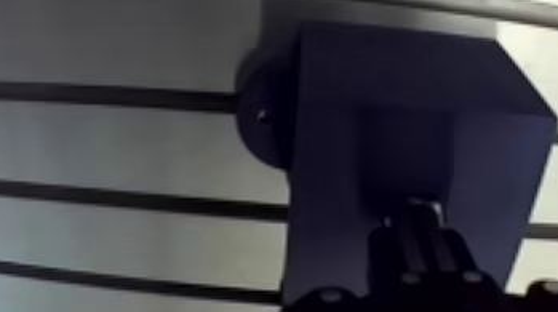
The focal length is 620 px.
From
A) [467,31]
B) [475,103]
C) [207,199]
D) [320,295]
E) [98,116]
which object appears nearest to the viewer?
[320,295]

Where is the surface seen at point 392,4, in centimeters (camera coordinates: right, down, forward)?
(4.1, -5.6, 21.9)

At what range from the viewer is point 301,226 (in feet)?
0.594

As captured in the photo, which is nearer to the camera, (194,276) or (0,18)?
(0,18)

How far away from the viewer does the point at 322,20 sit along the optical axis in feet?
0.726

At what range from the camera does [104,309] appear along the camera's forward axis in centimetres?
30.0

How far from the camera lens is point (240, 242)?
27.4cm

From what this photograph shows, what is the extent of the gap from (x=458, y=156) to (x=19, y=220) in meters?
0.207

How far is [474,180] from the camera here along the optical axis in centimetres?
17.2

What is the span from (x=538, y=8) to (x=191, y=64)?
137 millimetres

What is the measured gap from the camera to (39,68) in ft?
0.775

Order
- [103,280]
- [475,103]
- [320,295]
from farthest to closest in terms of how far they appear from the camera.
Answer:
[103,280] > [475,103] > [320,295]

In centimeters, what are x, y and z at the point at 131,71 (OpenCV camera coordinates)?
(-5.8, -3.3, 23.5)

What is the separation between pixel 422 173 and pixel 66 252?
18.7 centimetres

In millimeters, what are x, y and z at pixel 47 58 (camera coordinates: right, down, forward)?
(-94, -40, 234)

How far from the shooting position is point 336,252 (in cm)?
18.5

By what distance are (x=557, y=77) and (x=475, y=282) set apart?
130 mm

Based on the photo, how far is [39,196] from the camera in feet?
0.887

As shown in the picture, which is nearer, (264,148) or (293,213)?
(293,213)

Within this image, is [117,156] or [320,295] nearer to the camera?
[320,295]

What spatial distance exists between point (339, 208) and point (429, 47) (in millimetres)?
68

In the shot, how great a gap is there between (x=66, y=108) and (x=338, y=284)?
0.135 meters

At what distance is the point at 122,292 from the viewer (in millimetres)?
294
